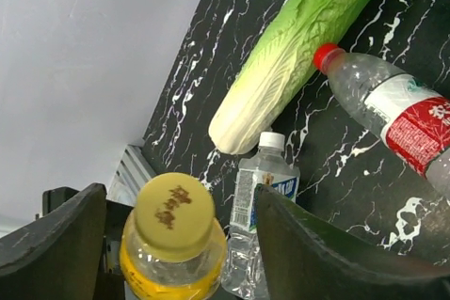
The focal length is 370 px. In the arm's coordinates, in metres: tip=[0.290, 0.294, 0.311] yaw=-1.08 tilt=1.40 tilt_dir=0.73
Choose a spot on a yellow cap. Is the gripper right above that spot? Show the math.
Yellow cap: pixel (174, 215)
Spot straight below the gripper: (181, 193)
Offset right in the image ≈ 0.006 m
Offset up in the image ≈ -0.011 m
Image right, in the arm's axes = (cos(yaw), sin(yaw)) = (cos(-1.08), sin(-1.08)) = (0.471, -0.882)
Image up, in the arm's axes = (-sin(yaw), cos(yaw)) = (0.882, 0.471)
Move = offset right × image right + offset up × image up = 0.006 × (0.471, -0.882) + (-0.011) × (0.882, 0.471) = (-0.007, -0.010) m
Goal = tip + move = (0.290, 0.294) + (-0.007, -0.010) = (0.283, 0.284) m
Length of the move = √((-0.007)² + (-0.010)²) = 0.012 m
Lined up (within 0.02 m)? 0.012 < 0.02, so yes
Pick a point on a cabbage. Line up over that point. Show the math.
Cabbage: pixel (296, 39)
Spot straight below the gripper: (181, 193)
Offset right in the image ≈ -0.078 m (measured parallel to the ground, though from here the point appears right of the landing spot)
Offset up in the image ≈ 0.232 m
Image right, in the arm's axes = (cos(yaw), sin(yaw)) = (cos(-1.08), sin(-1.08)) = (0.471, -0.882)
Image up, in the arm's axes = (-sin(yaw), cos(yaw)) = (0.882, 0.471)
Move = offset right × image right + offset up × image up = -0.078 × (0.471, -0.882) + 0.232 × (0.882, 0.471) = (0.168, 0.178) m
Goal = tip + move = (0.290, 0.294) + (0.168, 0.178) = (0.458, 0.472) m
Length of the move = √(0.168² + 0.178²) = 0.245 m
Lined up to begin with (within 0.02 m)? 0.245 ≥ 0.02, so no
